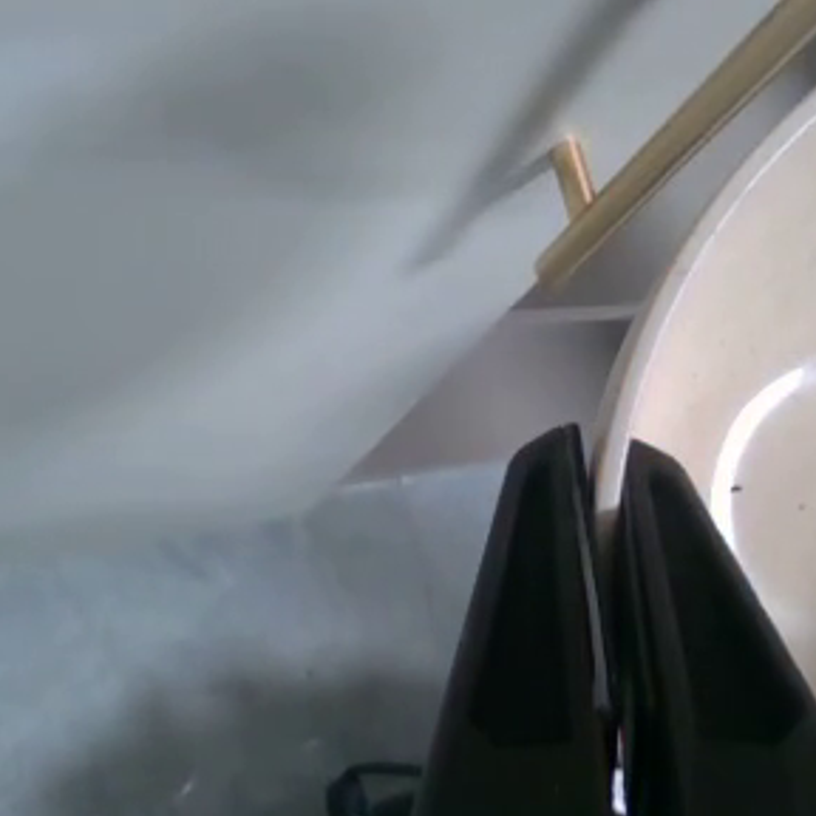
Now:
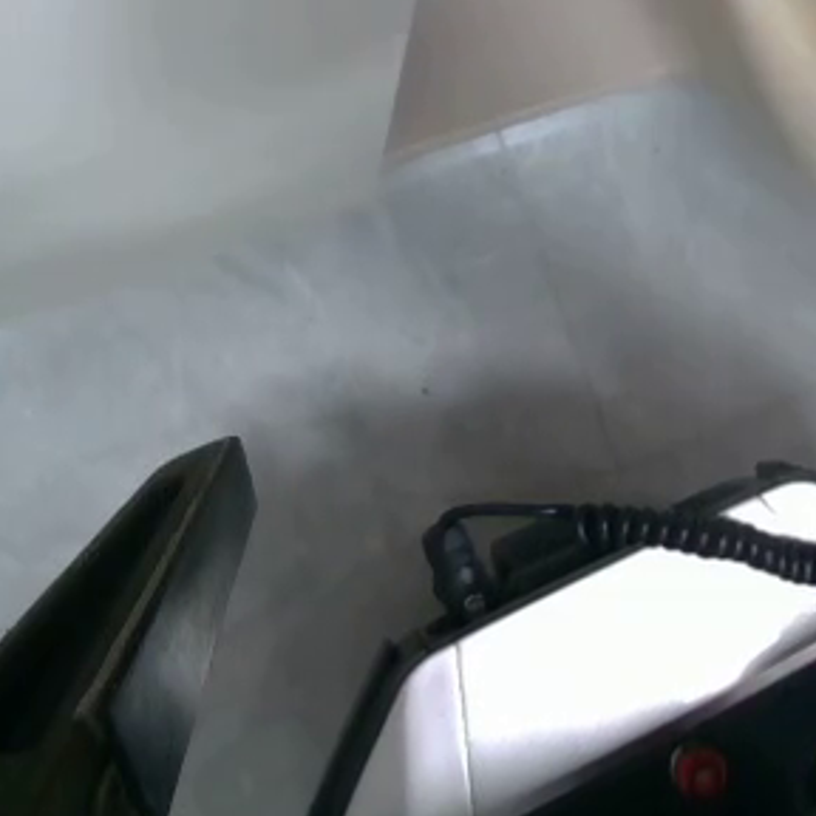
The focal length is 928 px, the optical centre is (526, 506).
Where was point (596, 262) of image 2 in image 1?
[463, 585]
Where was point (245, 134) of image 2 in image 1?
[269, 463]
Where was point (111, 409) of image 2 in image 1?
[28, 656]
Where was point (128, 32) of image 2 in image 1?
[262, 404]
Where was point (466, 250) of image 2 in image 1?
[361, 562]
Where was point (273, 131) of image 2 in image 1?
[286, 463]
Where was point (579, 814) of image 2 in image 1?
out of view
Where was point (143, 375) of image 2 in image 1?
[64, 629]
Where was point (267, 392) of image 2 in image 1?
[173, 658]
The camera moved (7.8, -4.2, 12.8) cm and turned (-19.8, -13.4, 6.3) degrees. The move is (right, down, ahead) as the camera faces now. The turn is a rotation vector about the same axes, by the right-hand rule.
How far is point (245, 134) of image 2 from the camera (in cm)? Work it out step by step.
Match in image 1: (269, 463)
Lens distortion: small
Corrected for the turn = (269, 463) rotated by (19.8, 13.4, -6.3) degrees = (462, 149)
Disparity in x = 462 − 245 = 217 px
Pixels from centre = 462 − 526 = -64 px
Depth = (focal length × move right − pixels from centre × move ahead) ÷ disparity = (928 × 7.8 − (-64) × 12.8) ÷ 217 = (7238.4 − (-819.2)) ÷ 217 = 8057.6 ÷ 217 = 37.1 cm
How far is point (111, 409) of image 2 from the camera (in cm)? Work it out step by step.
Match in image 1: (28, 656)
Lens distortion: small
Corrected for the turn = (28, 656) rotated by (19.8, 13.4, -6.3) degrees = (283, 370)
Disparity in x = 283 − 111 = 172 px
Pixels from centre = 283 − 526 = -243 px
Depth = (focal length × move right − pixels from centre × move ahead) ÷ disparity = (928 × 7.8 − (-243) × 12.8) ÷ 172 = (7238.4 − (-3110.4)) ÷ 172 = 10348.8 ÷ 172 = 60.2 cm
